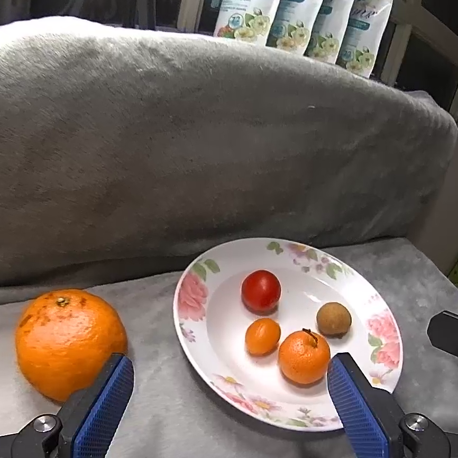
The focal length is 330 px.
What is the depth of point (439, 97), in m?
1.290
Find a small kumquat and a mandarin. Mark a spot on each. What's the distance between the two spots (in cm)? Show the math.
Small kumquat: pixel (262, 337), depth ~ 22.4 cm
Mandarin: pixel (303, 357), depth ~ 20.4 cm
Gap in the image plane ~ 2.7 cm
Depth gap = 22.4 - 20.4 = 2.0 cm
Total distance = sqrt(gap in the image plane**2 + depth gap**2) = sqrt(2.7**2 + 2.0**2) = 3.4 cm
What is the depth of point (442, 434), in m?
0.064
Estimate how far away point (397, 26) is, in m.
0.934
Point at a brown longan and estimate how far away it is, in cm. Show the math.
Position in the image: (333, 320)
Edges: (333, 302), (333, 338)
Span in pixels = 338 - 302 = 36 px
Actual span ~ 2.9 cm
Distance from the camera = focal length * actual span / span in pixels = 330 * 2.9 / 36 = 26.6 cm
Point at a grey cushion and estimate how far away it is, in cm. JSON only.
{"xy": [131, 148], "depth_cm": 18.9}
